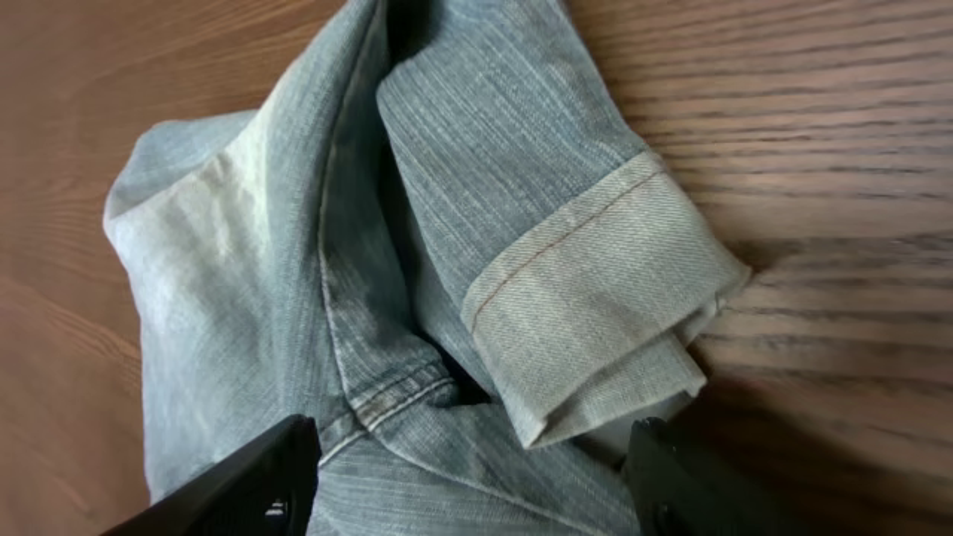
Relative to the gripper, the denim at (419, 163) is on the left.
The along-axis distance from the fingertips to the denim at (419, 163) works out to 7 cm.
